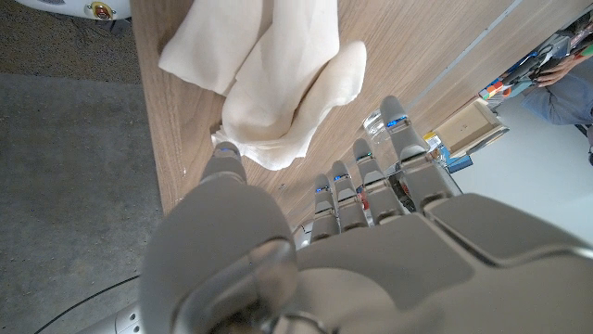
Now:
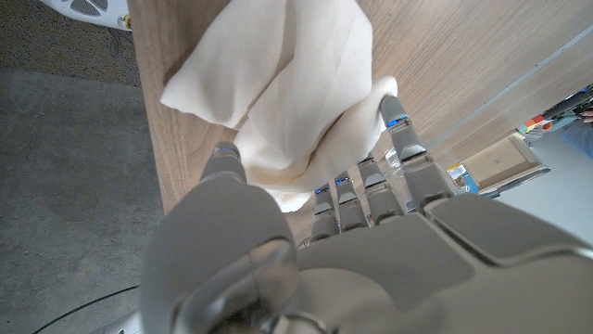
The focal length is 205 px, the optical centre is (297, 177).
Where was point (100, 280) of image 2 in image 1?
[95, 279]
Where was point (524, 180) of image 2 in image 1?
[488, 141]
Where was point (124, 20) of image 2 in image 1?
[91, 8]
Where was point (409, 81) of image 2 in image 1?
[376, 46]
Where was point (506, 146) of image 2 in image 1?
[471, 111]
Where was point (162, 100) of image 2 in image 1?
[160, 65]
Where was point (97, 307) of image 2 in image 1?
[95, 304]
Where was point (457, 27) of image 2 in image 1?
out of view
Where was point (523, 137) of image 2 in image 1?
[486, 103]
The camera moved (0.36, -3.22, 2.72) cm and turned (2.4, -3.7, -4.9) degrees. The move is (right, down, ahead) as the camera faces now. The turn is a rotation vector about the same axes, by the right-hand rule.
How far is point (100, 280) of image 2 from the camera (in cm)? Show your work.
Same point in image 1: (95, 279)
Lens distortion: small, but non-square pixels can throw off triangulation
Estimated depth ≈ 66.2 cm
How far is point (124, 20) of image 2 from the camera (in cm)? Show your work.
Same point in image 1: (91, 8)
Lens distortion: small, but non-square pixels can throw off triangulation
Estimated depth ≈ 53.6 cm
